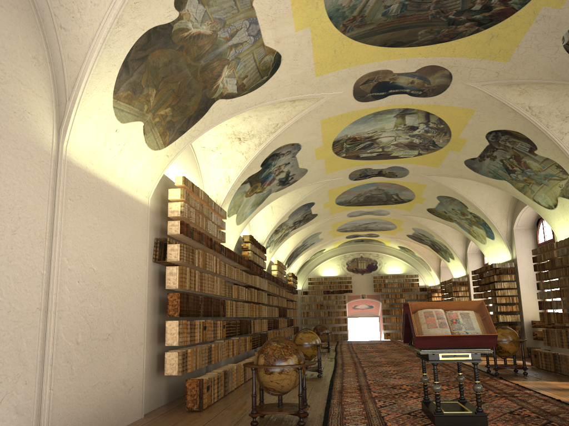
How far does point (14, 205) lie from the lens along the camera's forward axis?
5908 millimetres

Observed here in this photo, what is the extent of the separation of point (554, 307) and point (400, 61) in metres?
9.12

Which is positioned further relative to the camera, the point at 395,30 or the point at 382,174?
the point at 382,174

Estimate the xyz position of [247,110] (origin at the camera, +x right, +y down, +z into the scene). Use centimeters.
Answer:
(-85, -258, 1127)

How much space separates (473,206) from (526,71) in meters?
10.7

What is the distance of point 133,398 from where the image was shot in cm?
879

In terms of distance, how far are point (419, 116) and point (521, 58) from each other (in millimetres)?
3965

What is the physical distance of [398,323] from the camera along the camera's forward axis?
37811 mm

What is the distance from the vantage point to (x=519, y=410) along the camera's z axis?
347 inches

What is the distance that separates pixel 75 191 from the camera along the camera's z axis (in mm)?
7152

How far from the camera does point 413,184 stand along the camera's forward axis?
21403 mm

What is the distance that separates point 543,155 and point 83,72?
41.1ft

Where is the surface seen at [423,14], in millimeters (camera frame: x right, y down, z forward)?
(2692, -4059, 9565)

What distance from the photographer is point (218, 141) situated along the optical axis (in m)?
13.4

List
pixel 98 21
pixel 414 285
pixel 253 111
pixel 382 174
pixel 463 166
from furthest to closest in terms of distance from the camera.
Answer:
pixel 414 285
pixel 382 174
pixel 463 166
pixel 253 111
pixel 98 21

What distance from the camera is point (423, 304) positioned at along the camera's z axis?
837 cm

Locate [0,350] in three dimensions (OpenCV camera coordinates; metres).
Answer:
(-3.20, 1.45, 5.56)

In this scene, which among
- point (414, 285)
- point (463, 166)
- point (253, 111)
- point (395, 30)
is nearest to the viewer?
point (395, 30)

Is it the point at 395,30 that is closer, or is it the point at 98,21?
the point at 98,21

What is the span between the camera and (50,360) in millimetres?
6357

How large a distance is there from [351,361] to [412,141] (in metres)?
8.91

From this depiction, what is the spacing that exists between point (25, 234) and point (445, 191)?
1806cm

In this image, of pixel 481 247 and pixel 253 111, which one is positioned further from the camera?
pixel 481 247
